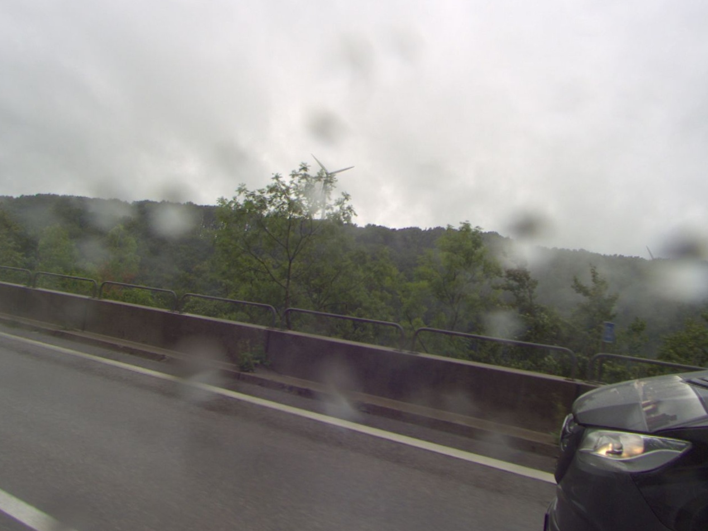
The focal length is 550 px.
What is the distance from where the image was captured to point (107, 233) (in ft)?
109

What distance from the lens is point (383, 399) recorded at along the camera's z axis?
8.22 meters

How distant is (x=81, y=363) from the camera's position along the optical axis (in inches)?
342

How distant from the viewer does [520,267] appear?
13573 mm

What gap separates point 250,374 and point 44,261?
22581 mm

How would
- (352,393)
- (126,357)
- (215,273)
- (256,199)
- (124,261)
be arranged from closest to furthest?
(352,393) < (126,357) < (256,199) < (215,273) < (124,261)

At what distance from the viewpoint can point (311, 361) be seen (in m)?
8.98

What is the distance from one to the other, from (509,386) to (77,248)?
2573cm

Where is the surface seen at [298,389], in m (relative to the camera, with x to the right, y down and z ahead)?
(-0.84, 1.82, 8.26)

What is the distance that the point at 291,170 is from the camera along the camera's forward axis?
15.9 meters

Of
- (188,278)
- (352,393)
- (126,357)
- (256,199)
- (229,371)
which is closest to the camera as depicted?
(352,393)

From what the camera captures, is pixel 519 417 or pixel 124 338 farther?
pixel 124 338

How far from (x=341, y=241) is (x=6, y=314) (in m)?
8.80

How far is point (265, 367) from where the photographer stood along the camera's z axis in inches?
365

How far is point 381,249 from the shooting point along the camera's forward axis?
1650cm

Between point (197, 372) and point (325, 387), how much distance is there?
7.33 feet

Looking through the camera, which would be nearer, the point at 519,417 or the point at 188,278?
the point at 519,417

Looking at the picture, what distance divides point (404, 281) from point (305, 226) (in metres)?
4.00

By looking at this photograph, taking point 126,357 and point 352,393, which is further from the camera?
point 126,357

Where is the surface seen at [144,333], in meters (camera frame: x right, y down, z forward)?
(-4.20, 1.33, 10.95)

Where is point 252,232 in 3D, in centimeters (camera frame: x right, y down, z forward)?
(-310, -95, 1683)

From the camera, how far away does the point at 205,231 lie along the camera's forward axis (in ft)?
54.7

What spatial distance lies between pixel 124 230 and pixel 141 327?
2540cm
